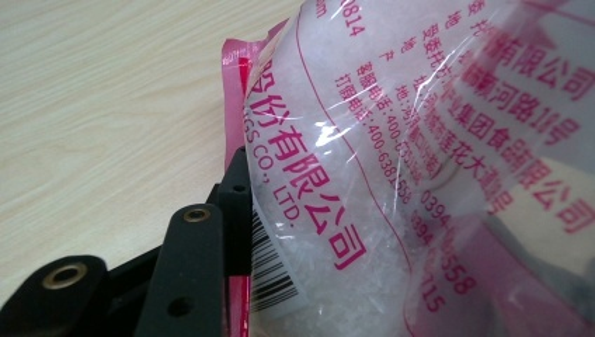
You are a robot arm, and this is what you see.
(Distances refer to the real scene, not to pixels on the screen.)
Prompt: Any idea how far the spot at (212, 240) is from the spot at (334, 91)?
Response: 5.6 centimeters

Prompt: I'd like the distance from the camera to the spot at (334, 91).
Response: 9.2 centimeters

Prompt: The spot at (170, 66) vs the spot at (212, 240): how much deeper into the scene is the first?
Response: 14.1 centimeters

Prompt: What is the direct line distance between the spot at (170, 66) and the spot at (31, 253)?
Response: 13.2 centimeters

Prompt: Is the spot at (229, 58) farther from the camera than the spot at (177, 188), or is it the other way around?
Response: the spot at (177, 188)

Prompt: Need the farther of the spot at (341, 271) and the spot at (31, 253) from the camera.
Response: the spot at (31, 253)

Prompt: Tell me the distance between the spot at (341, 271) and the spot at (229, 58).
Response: 10.5 centimeters

